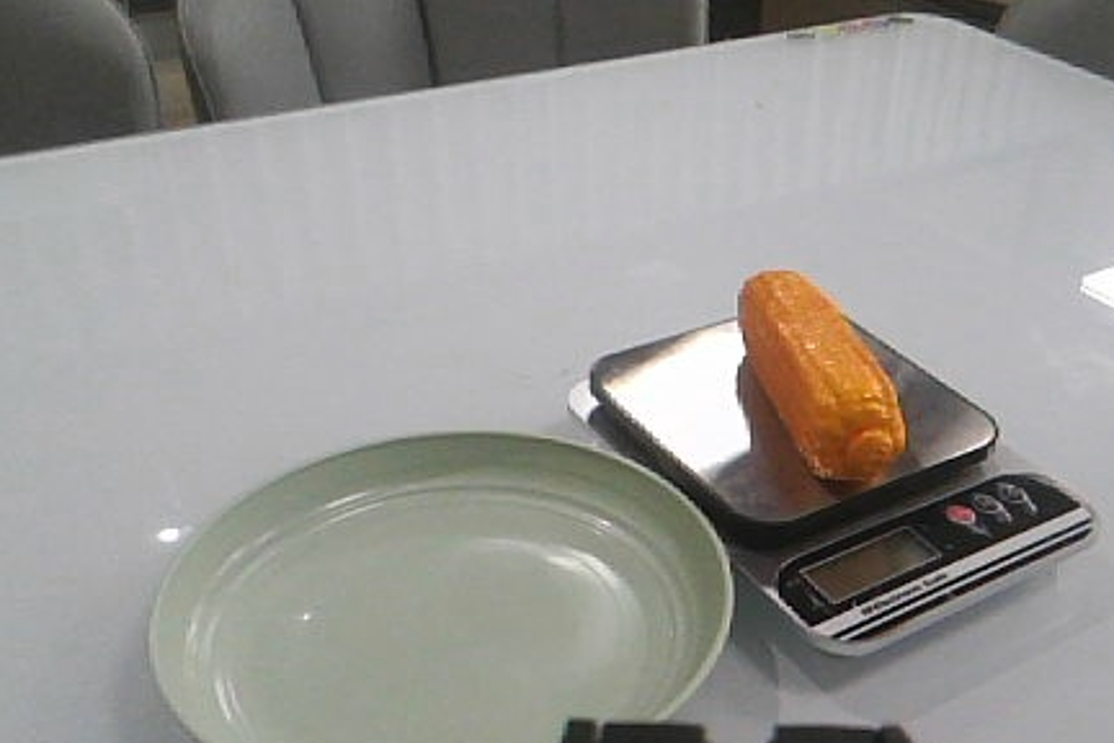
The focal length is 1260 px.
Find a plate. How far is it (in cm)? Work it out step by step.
Location: (385, 638)
Opposite edges: (150, 624), (728, 624)
Span in pixels = 728 - 150 = 578 px
Actual span: about 19.2 cm
Depth = focal length * actual span / span in pixels = 1260 * 19.2 / 578 = 41.9 cm
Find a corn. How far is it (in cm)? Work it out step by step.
Location: (826, 383)
Opposite edges: (772, 400), (865, 345)
Span in pixels = sqrt((865 - 772)^2 + (400 - 345)^2) = 108 px
Actual span: about 4.3 cm
Depth = focal length * actual span / span in pixels = 1260 * 4.3 / 108 = 50.2 cm
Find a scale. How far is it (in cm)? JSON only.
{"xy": [867, 561], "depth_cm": 47.8}
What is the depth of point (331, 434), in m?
0.572
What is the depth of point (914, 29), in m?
1.112
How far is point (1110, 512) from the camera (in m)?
0.556
